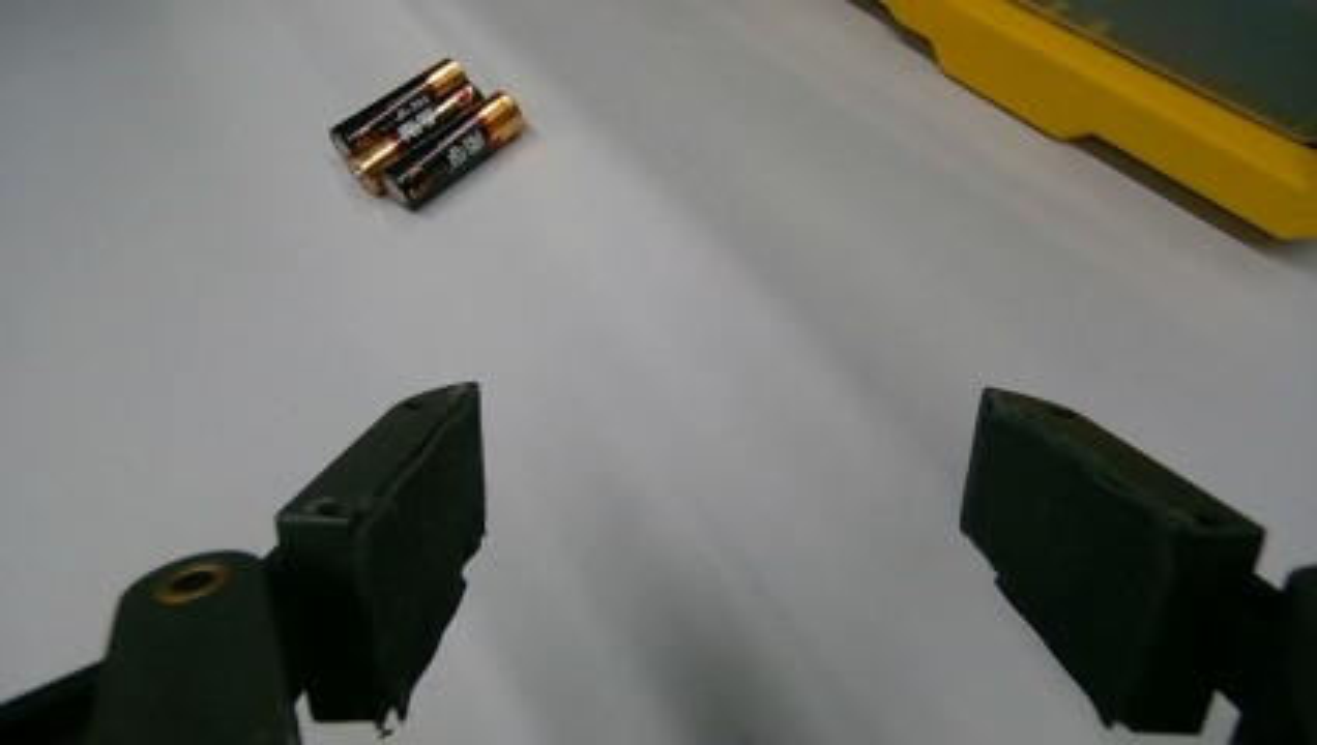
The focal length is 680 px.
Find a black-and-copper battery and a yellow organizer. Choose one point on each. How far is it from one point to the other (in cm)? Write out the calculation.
Black-and-copper battery: at (451, 153), depth ≈ 21.3 cm
Yellow organizer: at (1063, 82), depth ≈ 20.8 cm
Difference in the image plane ≈ 19.2 cm
Depth difference = 21.3 - 20.8 = 0.5 cm
Straight-line distance = sqrt(difference in the image plane^2 + depth difference^2) = sqrt(19.2^2 + 0.5^2) = 19.2 cm
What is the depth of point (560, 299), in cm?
19.1
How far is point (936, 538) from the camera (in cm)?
14.9
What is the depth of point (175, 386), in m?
0.18
